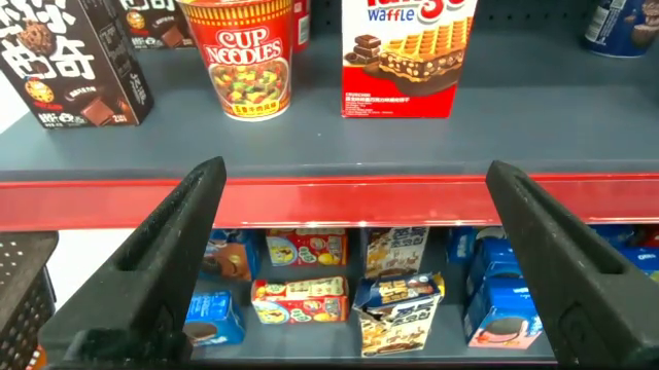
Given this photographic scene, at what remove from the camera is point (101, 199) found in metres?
0.250

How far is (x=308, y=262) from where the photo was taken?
1.999 feet

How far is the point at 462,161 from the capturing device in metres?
0.254

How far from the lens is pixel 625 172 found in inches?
9.93

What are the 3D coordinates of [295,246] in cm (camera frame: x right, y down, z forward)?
(-6.0, 10.0, 58.4)

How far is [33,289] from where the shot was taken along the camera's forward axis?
0.844 feet

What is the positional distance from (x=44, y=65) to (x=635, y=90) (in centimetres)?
52.5

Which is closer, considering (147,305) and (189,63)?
(147,305)

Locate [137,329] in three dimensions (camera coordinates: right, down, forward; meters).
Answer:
(-0.038, 0.028, 0.066)

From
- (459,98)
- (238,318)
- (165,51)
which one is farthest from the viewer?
(238,318)

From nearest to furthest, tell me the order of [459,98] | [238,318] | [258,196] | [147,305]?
[147,305], [258,196], [459,98], [238,318]

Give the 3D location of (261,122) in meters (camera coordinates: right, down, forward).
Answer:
(-0.060, -0.057, 0.294)

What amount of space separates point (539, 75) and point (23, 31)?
45.3 cm

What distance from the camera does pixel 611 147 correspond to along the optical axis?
0.265 m

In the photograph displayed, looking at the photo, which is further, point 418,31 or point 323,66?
point 323,66

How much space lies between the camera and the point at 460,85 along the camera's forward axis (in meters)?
0.335

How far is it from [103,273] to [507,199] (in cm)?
11.7

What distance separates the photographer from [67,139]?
28.2cm

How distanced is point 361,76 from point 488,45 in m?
0.223

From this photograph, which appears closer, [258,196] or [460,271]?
[258,196]

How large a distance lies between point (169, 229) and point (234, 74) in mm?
205

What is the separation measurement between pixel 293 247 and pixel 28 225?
1.243 feet

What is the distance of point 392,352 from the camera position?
52.7 cm
